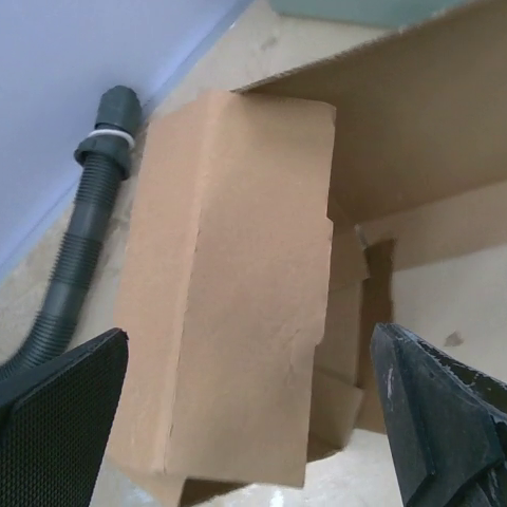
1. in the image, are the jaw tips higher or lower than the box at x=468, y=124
lower
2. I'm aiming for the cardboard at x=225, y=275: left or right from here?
left
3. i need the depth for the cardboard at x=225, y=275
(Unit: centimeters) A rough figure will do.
20
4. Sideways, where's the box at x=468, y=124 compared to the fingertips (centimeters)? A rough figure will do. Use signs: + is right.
+13
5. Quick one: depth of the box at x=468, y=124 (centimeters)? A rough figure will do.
30
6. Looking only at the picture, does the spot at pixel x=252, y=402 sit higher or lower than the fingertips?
lower
